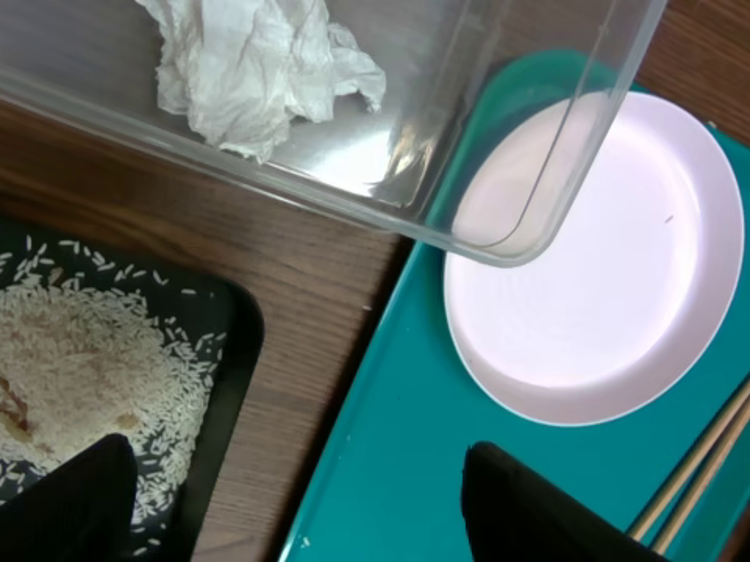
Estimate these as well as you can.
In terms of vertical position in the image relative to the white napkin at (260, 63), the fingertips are further down.
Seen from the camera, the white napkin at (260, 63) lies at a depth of 8.1 inches.
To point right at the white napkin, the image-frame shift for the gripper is up.
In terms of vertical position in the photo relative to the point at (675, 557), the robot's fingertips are further up.
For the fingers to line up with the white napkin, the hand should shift 0.6 inches to the left.
